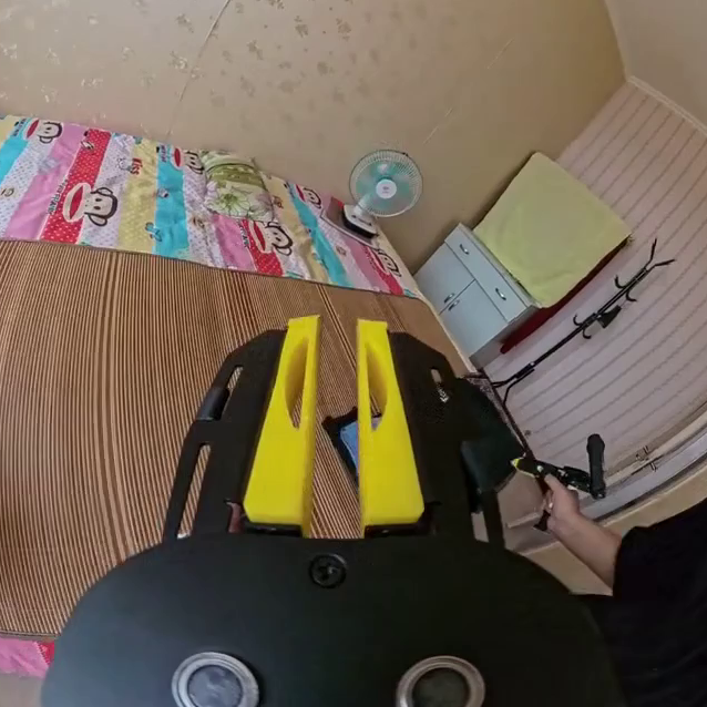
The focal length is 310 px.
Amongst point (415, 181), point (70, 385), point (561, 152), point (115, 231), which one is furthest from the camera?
point (561, 152)

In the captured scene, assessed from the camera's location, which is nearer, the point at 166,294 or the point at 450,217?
the point at 166,294

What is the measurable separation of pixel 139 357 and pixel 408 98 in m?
1.729

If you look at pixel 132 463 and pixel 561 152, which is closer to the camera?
pixel 132 463

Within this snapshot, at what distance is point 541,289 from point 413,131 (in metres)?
1.404

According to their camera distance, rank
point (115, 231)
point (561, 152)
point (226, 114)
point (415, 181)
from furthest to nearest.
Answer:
point (561, 152)
point (415, 181)
point (226, 114)
point (115, 231)

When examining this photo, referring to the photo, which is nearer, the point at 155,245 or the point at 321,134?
the point at 155,245

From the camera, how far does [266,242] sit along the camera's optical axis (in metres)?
1.080

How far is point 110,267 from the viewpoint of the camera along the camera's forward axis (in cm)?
61.1

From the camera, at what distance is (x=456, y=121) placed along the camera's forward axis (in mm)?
1524

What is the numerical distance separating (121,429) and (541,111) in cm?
287.1

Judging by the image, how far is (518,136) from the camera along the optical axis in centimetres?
176.8

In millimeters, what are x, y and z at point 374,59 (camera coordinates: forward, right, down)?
(1063, 110, -1378)

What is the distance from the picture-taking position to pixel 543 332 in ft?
7.095

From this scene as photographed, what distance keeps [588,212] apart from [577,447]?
1.739 meters

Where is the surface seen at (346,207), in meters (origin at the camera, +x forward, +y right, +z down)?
(1.638, -0.037, -0.818)

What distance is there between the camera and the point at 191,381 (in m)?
0.611

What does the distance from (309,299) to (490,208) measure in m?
2.148

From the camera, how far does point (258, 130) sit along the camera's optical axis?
3.898 feet

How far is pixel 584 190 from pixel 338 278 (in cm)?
203.5

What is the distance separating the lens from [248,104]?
1059mm

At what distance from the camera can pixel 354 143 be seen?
1.447m

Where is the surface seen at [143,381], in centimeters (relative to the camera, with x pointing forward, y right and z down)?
(53.9, -41.8, 6.3)
